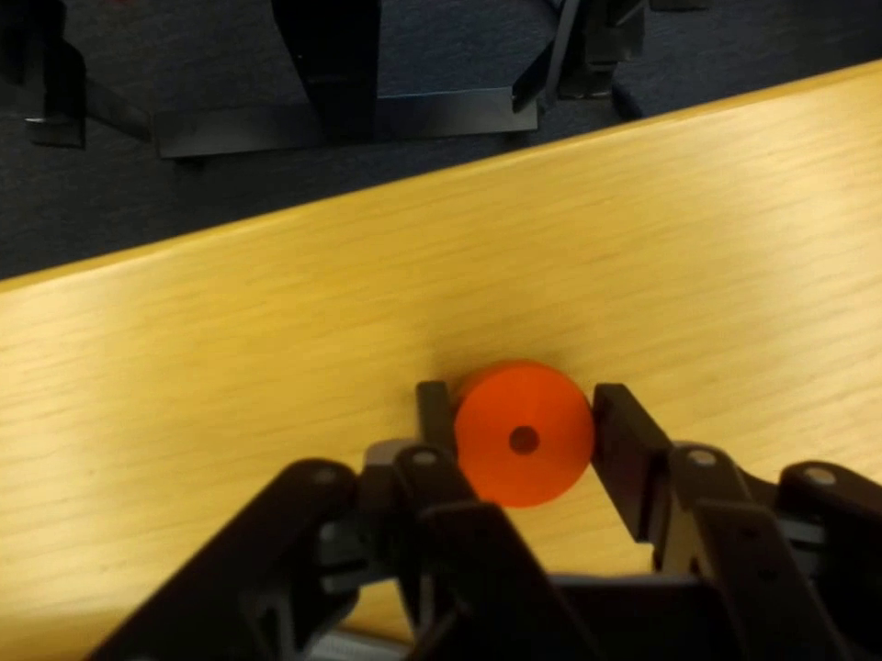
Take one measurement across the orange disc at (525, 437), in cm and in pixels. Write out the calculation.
Actual span ≈ 3.6 cm
Edge pixels: (514, 361), (535, 506)
Span in the image = √((535 − 514)² + (506 − 361)²) = 147 px
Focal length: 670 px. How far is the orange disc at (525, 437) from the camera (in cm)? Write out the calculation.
Distance = focal length × actual span / span in the image = 670 × 3.6 / 147 = 16.4 cm
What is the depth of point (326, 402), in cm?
18.0
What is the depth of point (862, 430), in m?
0.188
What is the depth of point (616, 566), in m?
0.191
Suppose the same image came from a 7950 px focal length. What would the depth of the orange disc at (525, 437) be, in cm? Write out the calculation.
Distance = focal length × actual span / span in the image = 7950 × 3.6 / 147 = 194.7 cm
